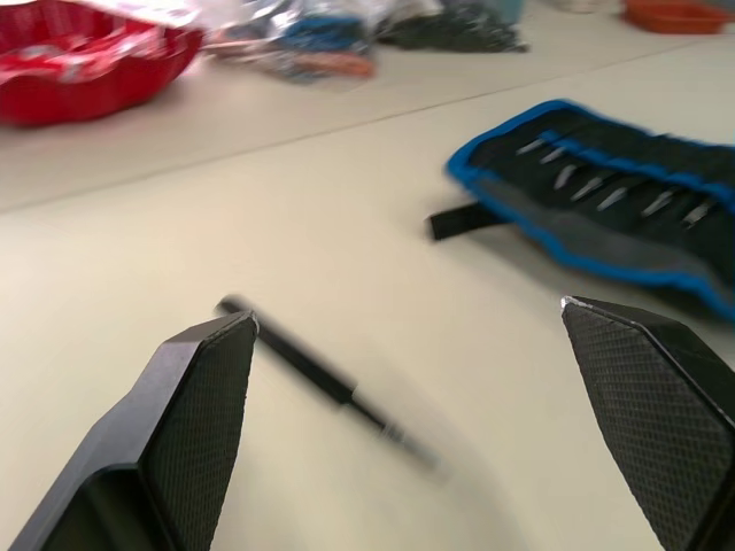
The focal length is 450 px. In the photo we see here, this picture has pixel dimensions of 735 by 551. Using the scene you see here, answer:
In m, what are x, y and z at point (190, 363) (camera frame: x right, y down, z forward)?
(-0.027, 0.014, 0.069)

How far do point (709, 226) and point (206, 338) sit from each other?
0.255m

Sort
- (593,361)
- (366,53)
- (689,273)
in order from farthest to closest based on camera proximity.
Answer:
(366,53) → (689,273) → (593,361)

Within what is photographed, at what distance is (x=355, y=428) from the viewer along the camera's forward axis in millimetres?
150

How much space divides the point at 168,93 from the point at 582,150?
1.016 ft

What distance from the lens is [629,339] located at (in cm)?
7.5

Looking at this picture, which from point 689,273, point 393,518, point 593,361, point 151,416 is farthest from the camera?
point 689,273

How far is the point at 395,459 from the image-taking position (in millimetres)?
143

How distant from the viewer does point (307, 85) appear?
384mm

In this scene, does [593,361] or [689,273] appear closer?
[593,361]

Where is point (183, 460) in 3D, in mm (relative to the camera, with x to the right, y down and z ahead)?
(-26, 26, 63)

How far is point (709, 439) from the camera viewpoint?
0.059 meters

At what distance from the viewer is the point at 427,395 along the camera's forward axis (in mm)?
160

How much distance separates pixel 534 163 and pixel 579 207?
0.045 metres

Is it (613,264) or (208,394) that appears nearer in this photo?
(208,394)

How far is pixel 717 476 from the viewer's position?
0.058 metres

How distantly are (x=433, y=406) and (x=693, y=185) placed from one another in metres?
0.209

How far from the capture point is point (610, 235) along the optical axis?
219mm

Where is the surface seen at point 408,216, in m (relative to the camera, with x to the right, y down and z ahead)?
(0.022, -0.031, 0.245)

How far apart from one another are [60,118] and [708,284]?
372 mm

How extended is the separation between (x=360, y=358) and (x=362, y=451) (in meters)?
0.036

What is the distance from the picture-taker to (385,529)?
4.97 inches

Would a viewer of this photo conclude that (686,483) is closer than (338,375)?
Yes
